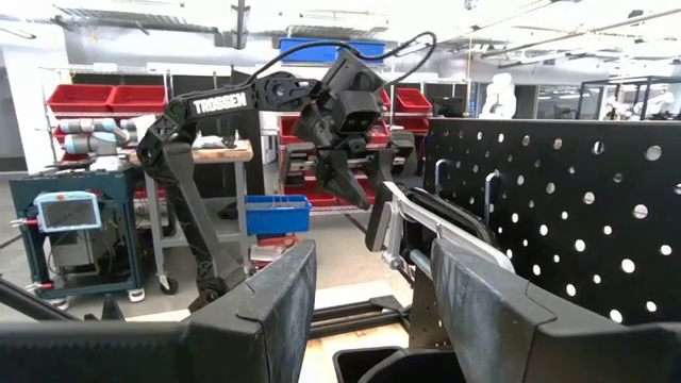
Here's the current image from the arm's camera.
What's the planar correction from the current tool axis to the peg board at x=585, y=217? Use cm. 12.5 centimeters to the right, 2.4 centimeters down
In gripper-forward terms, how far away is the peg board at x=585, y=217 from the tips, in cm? roughly 7.7 centimeters
